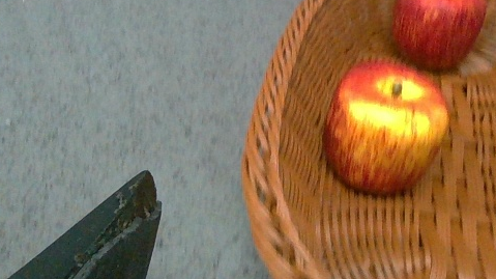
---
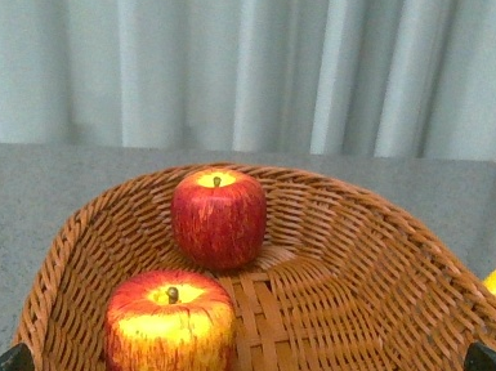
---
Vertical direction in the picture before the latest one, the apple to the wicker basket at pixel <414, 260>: down.
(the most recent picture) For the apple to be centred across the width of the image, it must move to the right.
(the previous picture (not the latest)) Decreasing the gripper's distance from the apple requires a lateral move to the right.
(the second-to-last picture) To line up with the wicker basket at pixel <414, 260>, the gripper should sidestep right.
